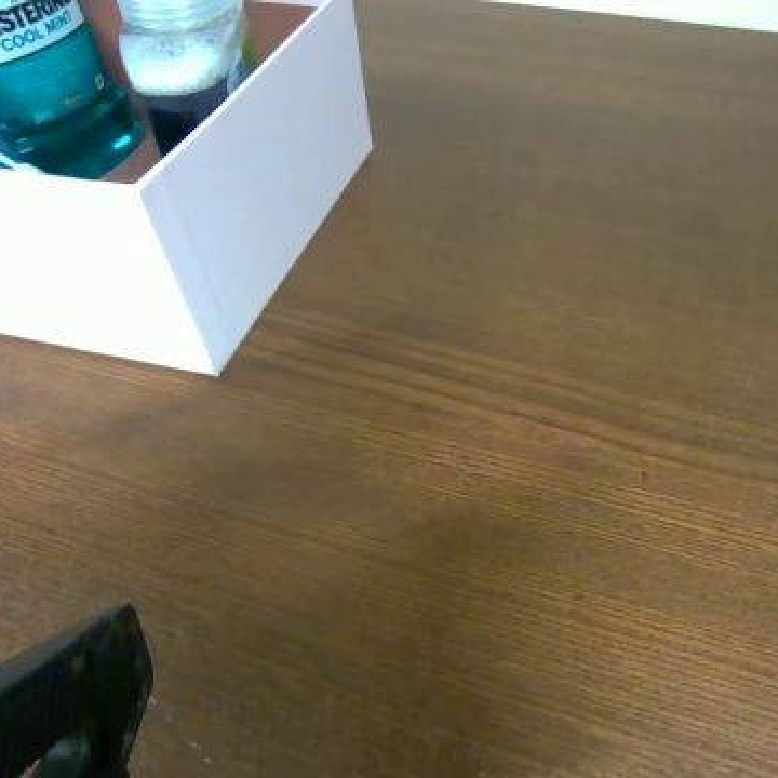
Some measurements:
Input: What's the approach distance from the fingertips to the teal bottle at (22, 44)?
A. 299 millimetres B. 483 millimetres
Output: A
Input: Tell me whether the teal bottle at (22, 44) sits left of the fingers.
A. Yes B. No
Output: A
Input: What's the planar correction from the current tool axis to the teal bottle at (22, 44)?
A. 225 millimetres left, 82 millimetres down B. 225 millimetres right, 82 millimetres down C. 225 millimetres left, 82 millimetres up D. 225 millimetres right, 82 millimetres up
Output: C
